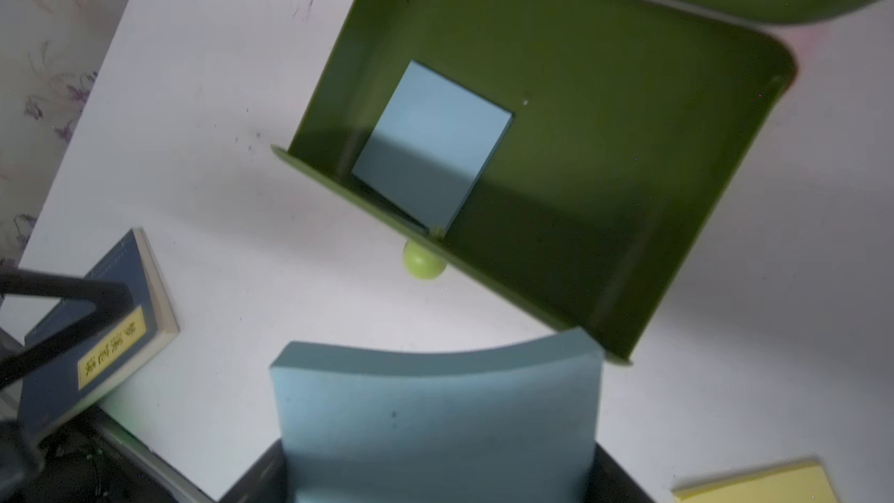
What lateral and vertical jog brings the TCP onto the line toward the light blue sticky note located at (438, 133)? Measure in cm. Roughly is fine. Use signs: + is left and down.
0, -5
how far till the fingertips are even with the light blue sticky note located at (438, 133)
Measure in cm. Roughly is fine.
16
